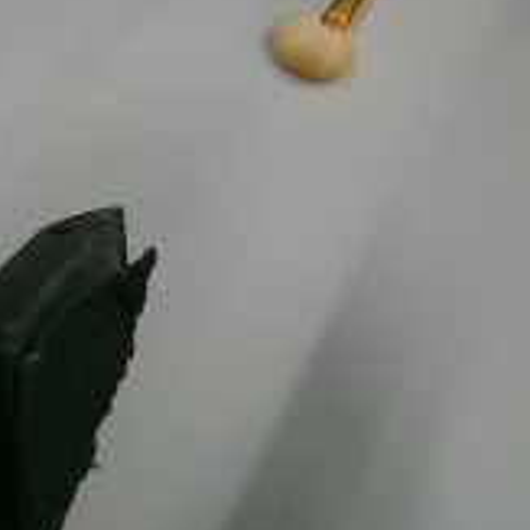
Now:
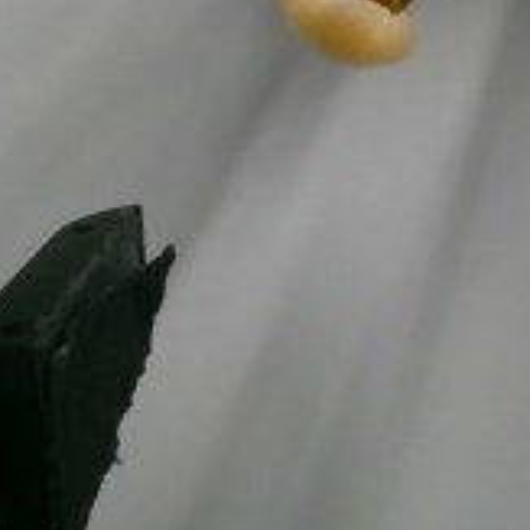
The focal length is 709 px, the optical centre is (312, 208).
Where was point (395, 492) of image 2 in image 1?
[457, 276]
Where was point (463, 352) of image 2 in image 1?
[529, 172]
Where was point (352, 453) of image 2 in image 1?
[418, 239]
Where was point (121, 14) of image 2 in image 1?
out of view
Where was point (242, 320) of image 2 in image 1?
[320, 118]
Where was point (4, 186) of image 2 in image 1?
out of view
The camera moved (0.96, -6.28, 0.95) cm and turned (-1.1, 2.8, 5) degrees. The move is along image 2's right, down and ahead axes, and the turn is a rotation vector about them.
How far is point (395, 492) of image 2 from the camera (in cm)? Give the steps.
Match in image 1: (457, 276)
Lens distortion: small
Corrected for the turn = (457, 276) rotated by (1.1, -2.8, -5) degrees = (426, 251)
Parallax in y = 251 - 492 = -241 px
Pixels from centre = 251 - 208 = 43 px
Depth = (focal length × move down - pixels from centre × move ahead) / parallax = (709 × (-6.28) - 43 × 0.95) / (-241) = (-4452.52 - 40.85) / (-241) = -4493.37 / (-241) = 18.6 cm
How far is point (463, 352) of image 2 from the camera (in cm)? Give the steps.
Match in image 1: (529, 172)
Lens distortion: small
Corrected for the turn = (529, 172) rotated by (1.1, -2.8, -5) degrees = (487, 142)
Parallax in y = 142 - 352 = -210 px
Pixels from centre = 142 - 208 = -66 px
Depth = (focal length × move down - pixels from centre × move ahead) / parallax = (709 × (-6.28) - (-66) × 0.95) / (-210) = (-4452.52 - (-62.7)) / (-210) = -4389.82 / (-210) = 20.9 cm
